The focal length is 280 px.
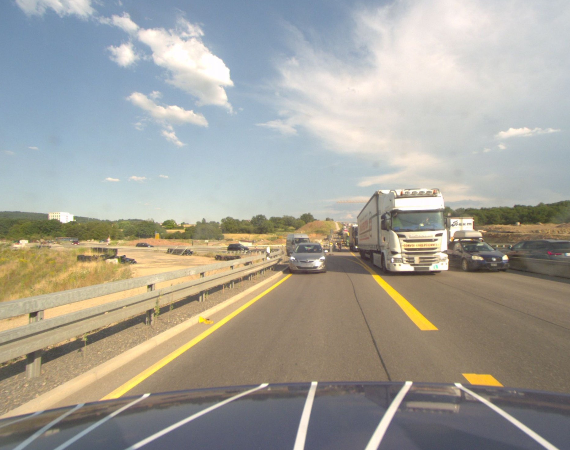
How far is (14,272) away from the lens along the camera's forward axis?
4832 cm

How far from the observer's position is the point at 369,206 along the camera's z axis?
57.1ft

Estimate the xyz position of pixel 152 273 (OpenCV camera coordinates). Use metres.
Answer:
(-9.81, 3.75, 22.16)

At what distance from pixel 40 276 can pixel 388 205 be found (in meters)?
44.0

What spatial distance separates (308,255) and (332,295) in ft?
16.4

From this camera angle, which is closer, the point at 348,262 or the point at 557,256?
the point at 557,256

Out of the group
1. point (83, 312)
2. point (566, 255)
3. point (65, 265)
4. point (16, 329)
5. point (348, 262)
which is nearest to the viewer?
point (16, 329)

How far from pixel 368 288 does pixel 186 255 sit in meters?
47.9

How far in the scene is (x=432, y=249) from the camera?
10841 mm

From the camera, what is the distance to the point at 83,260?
39.6m

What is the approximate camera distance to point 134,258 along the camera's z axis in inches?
1770

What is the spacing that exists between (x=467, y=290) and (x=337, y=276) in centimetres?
539

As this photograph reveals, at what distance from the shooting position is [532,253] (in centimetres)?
1179

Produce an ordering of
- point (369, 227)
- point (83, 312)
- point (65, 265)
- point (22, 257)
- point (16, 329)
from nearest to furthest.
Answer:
point (16, 329), point (83, 312), point (369, 227), point (65, 265), point (22, 257)

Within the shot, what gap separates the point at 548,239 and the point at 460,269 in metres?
30.9

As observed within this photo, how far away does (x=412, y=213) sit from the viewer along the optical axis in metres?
11.1

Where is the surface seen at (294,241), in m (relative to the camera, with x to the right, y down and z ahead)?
(1.30, 1.79, 30.71)

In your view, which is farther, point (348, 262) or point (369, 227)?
point (348, 262)

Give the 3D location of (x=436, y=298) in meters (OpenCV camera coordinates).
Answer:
(4.24, 2.03, 7.22)

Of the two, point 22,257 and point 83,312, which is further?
point 22,257

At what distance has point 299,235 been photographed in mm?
31296

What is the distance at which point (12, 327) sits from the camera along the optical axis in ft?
10.7

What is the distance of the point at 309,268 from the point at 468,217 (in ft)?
77.4
